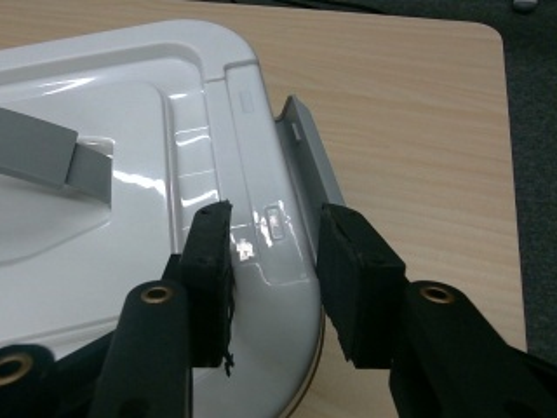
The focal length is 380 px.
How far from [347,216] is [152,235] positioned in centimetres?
10.0

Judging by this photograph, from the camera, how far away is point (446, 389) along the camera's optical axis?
54mm

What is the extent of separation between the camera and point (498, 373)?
0.178ft

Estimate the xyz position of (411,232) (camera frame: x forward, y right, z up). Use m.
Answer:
(0.261, 0.088, -0.016)

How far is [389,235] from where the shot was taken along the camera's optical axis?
10.25 inches

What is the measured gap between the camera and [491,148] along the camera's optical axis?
0.981 ft

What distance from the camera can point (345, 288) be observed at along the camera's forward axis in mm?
81

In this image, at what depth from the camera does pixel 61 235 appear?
16.6 cm

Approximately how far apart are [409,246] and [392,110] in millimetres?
125

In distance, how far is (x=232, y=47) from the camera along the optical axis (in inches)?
7.41

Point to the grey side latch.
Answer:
(310, 157)

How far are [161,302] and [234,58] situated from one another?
0.150 metres

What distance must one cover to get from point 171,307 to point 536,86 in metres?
1.466

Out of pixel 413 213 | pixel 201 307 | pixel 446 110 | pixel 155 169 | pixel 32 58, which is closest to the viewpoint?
pixel 201 307

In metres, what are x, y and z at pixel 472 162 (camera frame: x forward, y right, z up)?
(0.292, 0.142, 0.034)

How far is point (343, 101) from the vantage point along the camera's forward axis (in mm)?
329

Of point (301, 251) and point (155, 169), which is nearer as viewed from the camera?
point (301, 251)

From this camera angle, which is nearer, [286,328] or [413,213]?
[286,328]
